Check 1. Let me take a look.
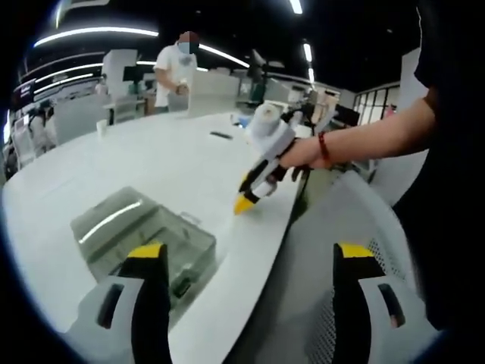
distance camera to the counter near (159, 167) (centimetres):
41
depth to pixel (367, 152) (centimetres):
20
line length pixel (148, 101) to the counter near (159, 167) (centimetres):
434
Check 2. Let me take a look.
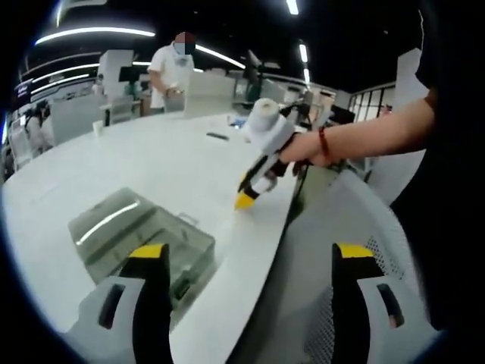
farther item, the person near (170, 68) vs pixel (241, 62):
pixel (241, 62)
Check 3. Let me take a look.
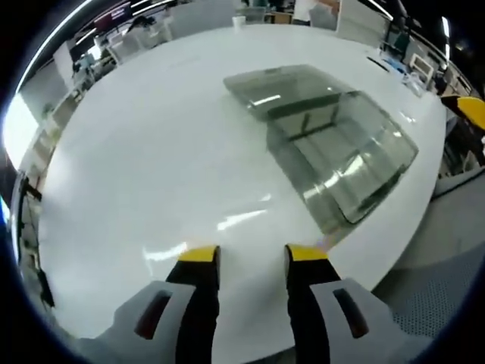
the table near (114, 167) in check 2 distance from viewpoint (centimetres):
37
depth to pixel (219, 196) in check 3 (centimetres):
15
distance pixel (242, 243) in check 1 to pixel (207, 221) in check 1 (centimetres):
8
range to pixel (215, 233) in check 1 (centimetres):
27
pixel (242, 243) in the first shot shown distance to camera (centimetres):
26
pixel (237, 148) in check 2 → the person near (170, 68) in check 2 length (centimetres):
114
